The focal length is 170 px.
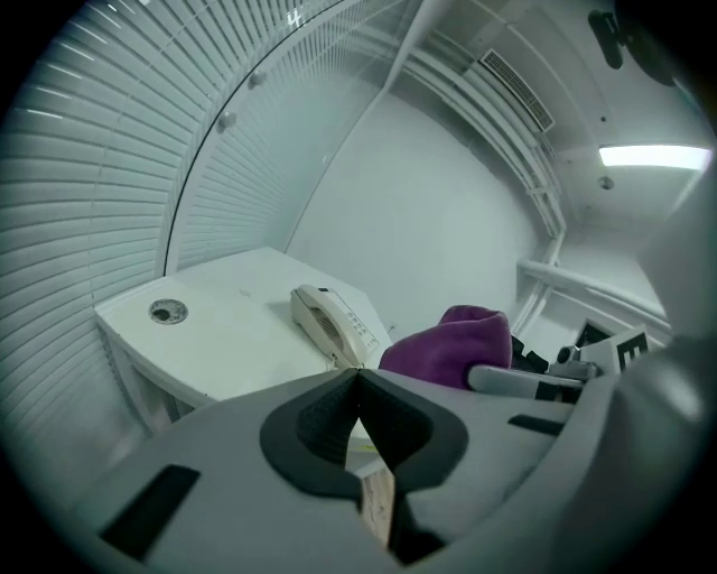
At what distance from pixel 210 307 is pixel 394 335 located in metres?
1.939

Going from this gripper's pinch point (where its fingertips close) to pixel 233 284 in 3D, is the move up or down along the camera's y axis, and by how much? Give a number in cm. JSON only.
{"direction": "up", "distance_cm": 5.7}

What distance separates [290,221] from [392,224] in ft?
2.890

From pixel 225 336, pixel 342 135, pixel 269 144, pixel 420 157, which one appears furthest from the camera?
pixel 420 157

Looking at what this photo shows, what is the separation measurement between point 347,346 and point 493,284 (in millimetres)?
2558

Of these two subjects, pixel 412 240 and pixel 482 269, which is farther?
pixel 482 269

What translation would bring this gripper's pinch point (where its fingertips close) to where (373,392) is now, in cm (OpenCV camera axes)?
(0.1, 0.9, -2.1)

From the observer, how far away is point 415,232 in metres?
1.560

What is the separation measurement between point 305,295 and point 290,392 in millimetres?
278

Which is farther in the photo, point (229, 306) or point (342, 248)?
point (342, 248)

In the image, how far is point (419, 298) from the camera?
72.25 inches

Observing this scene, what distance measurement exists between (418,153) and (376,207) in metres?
0.706

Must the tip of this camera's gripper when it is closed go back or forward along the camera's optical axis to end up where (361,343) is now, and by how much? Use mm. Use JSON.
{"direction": "forward", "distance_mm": 215}

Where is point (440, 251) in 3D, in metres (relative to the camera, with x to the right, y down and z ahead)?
(0.876, -0.364, 1.695)

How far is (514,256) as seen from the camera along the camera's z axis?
1.979 metres

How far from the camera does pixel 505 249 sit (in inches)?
74.46

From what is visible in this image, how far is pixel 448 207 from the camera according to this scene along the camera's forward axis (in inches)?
61.13

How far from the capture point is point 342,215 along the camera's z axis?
135.9 cm

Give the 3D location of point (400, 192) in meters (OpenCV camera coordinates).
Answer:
(0.374, -0.844, 1.395)

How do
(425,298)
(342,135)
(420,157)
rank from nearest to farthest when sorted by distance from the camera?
(342,135) < (420,157) < (425,298)

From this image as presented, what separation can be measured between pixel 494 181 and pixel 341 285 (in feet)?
7.513

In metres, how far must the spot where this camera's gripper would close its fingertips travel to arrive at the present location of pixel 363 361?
0.217

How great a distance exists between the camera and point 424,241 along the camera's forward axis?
1615 millimetres

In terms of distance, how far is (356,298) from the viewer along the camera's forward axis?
0.784 meters

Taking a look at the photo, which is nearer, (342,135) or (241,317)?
(241,317)

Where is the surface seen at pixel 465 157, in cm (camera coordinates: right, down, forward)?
(116.8, -141.0, 141.6)

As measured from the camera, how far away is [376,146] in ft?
3.978
